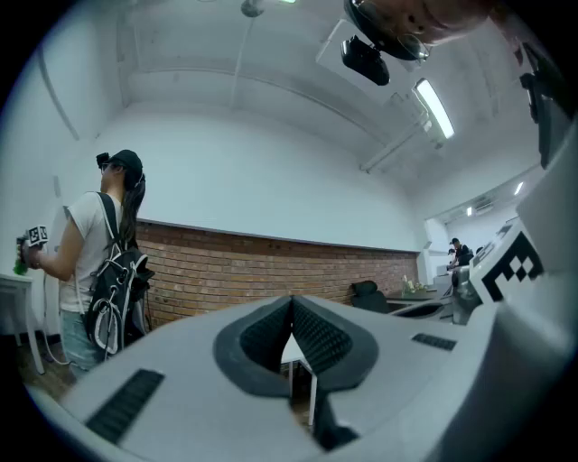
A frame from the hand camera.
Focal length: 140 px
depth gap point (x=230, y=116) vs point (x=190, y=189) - 33.1cm
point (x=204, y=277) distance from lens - 90.3cm
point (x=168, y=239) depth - 86.4cm
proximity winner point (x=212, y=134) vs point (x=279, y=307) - point (x=279, y=307)
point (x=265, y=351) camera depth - 7.0cm
